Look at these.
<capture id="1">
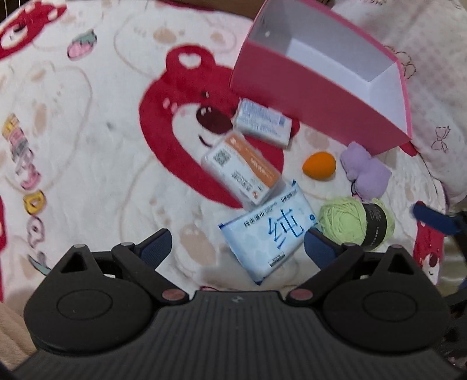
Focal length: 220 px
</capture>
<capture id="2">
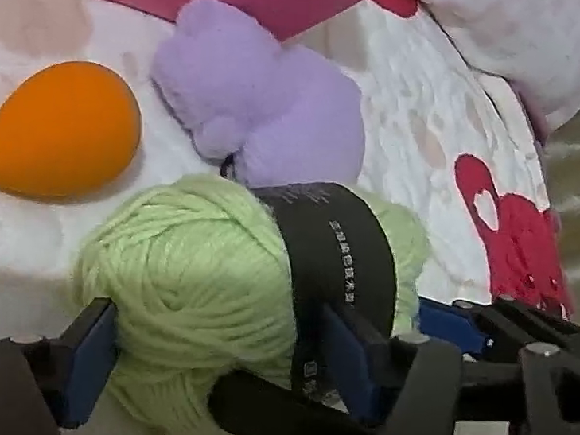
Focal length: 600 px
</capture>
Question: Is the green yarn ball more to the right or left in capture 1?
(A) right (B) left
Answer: (A) right

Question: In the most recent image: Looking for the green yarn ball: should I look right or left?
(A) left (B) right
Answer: (A) left

